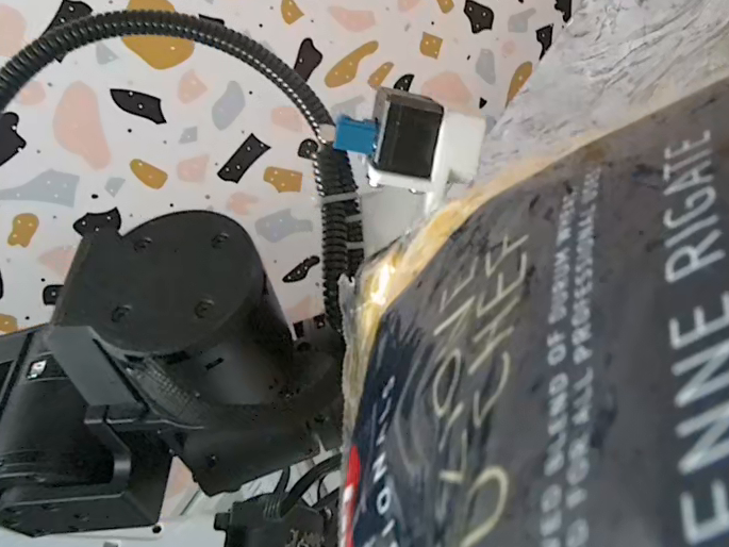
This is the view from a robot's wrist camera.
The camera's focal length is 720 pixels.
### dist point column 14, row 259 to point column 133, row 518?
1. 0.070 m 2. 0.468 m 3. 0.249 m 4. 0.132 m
2.

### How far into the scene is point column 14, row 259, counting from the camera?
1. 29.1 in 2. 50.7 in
1.

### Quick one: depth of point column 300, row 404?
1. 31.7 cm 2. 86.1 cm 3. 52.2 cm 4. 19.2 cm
1.

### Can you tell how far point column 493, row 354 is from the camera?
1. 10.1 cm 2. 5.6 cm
1.

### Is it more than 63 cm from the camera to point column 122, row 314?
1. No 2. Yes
1.

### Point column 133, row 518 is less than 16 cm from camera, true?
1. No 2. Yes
1.

